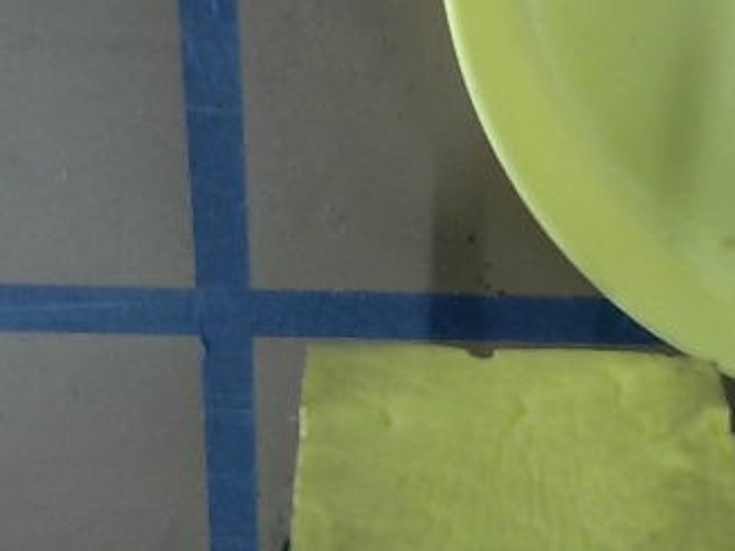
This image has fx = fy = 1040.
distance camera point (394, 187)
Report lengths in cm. approx. 18.7 centimetres
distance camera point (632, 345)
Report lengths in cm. approx. 19.8 centimetres
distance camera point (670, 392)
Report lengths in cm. approx. 14.7 centimetres
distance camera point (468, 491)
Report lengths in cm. approx. 13.6 centimetres
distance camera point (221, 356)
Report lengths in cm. approx. 20.4 centimetres
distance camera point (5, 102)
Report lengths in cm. approx. 18.3 centimetres
